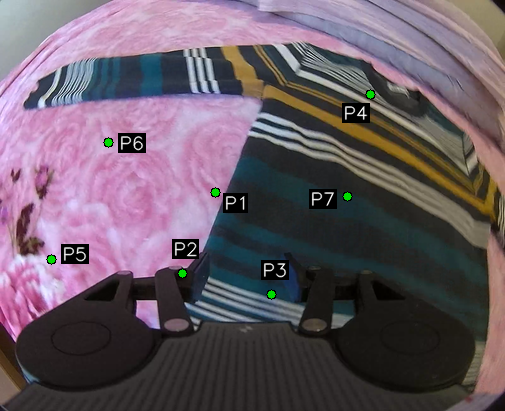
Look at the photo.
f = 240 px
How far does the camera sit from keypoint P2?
9.8 centimeters
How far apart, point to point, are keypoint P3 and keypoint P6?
25.2 centimeters
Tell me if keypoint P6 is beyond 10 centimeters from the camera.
Yes
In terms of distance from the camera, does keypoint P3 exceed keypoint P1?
No
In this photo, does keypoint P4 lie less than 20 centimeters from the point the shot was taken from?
No
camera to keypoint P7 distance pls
23.4 centimeters
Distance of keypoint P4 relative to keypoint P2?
42.0 centimeters
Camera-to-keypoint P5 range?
17.1 centimeters
